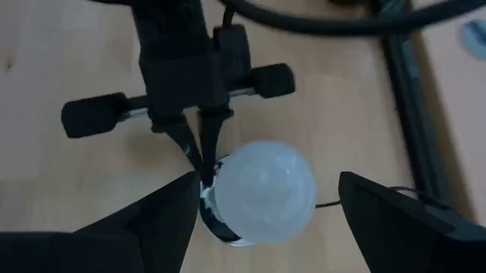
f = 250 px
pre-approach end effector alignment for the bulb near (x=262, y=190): Left: 0.0 centimetres; down: 2.8 centimetres.
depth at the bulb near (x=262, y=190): 15.1 centimetres.
